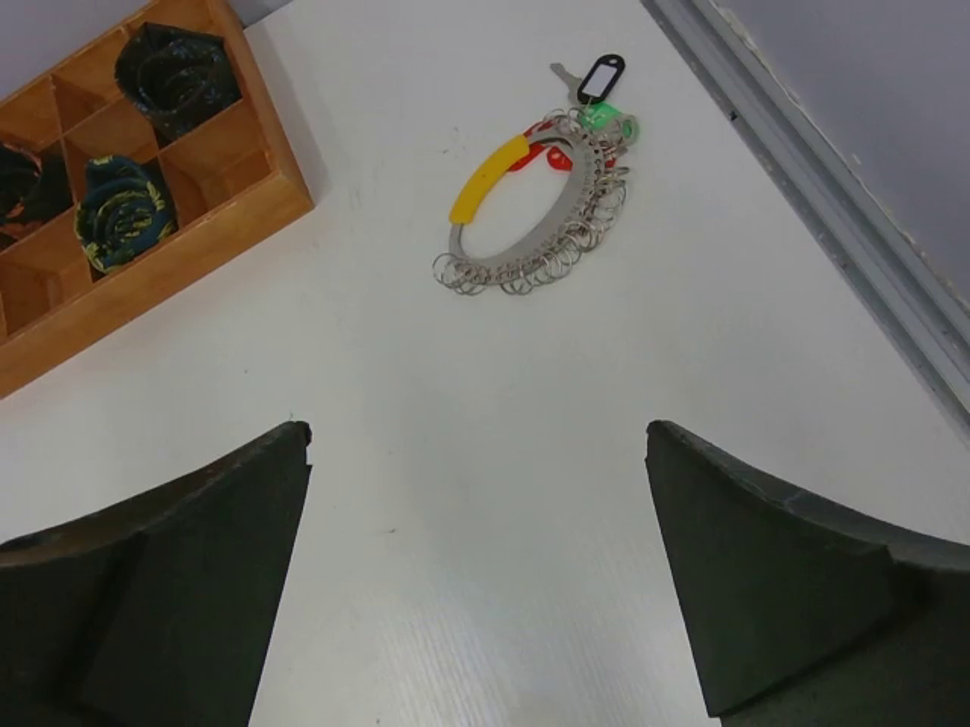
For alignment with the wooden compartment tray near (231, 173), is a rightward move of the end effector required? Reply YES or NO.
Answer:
NO
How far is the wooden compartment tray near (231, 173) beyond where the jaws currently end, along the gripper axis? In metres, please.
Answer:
0.36m
